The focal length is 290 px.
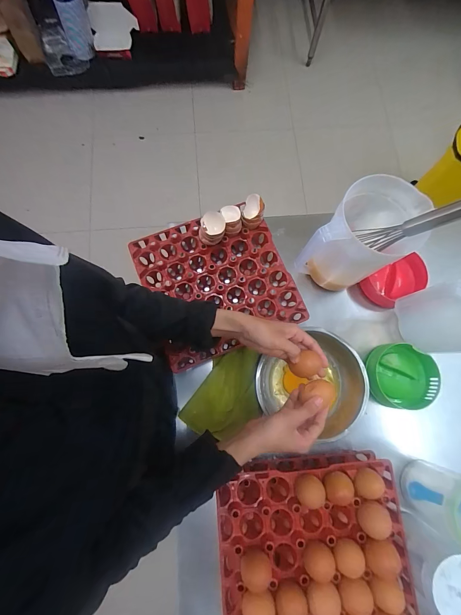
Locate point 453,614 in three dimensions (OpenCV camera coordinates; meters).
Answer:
(0.307, 0.423, 0.395)

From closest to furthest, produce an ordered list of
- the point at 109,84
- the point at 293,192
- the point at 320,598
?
the point at 320,598
the point at 109,84
the point at 293,192

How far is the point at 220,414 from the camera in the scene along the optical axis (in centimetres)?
54.6

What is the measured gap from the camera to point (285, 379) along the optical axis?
57.8 cm

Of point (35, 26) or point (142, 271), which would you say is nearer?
point (142, 271)

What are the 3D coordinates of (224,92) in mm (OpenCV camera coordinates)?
(-35, -1251, 1667)

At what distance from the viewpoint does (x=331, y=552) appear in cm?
43.1

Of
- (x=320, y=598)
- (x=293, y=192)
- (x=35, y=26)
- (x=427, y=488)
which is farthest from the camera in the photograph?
(x=293, y=192)

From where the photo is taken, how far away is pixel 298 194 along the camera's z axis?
2.030 m

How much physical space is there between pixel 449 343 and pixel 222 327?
0.428m

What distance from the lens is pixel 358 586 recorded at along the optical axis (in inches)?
16.26

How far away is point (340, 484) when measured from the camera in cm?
43.8

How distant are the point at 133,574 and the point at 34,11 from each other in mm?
2602

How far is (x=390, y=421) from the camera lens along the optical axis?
2.004ft

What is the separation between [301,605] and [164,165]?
1.947 m

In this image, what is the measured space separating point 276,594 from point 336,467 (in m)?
0.199

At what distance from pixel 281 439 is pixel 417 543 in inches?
12.25

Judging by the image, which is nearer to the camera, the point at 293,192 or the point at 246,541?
the point at 246,541

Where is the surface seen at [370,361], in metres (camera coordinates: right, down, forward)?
(0.290, 0.113, 0.592)

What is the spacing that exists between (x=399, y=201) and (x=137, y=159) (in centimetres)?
160.7

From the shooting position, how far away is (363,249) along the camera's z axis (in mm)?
428

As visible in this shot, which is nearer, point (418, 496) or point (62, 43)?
point (418, 496)

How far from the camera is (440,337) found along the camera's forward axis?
1.757 feet
